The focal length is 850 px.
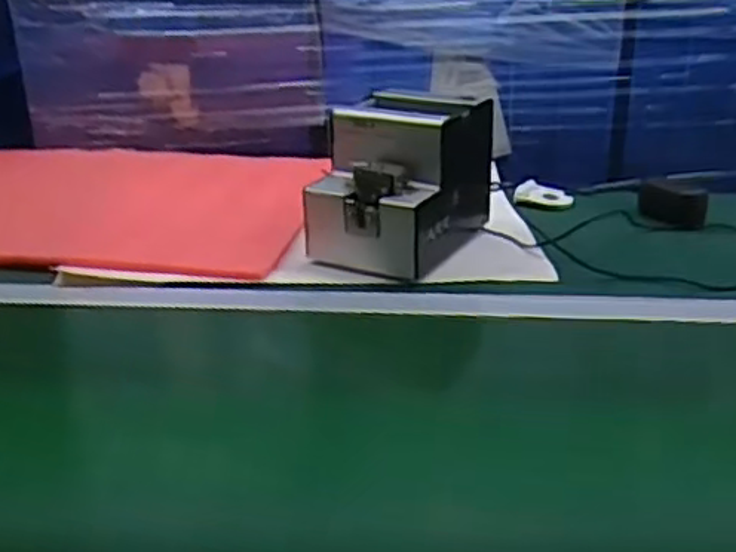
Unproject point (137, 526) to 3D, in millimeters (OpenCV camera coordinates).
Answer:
(-295, 320, 1106)

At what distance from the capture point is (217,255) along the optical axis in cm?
100.5

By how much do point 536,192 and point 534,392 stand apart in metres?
0.335

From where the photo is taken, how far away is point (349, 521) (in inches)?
48.60

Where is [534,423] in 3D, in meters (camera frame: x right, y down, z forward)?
(0.242, 0.214, 1.227)

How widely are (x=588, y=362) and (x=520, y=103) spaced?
0.381 m

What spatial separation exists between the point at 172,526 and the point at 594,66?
2.723ft

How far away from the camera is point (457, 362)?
4.132 feet

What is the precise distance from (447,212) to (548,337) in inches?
18.26

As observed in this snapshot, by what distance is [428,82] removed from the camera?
118.7 centimetres

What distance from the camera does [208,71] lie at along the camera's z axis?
118.1 centimetres

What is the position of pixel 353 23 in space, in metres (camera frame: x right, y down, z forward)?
(-0.019, -0.343, 1.160)

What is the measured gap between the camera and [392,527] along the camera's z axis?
4.038 feet

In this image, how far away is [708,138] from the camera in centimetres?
116.5

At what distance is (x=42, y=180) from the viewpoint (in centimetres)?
105.5

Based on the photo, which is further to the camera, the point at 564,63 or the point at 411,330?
the point at 411,330

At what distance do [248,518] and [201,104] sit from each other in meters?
0.583

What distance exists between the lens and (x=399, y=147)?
835mm

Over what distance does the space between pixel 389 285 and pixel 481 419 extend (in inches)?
18.16
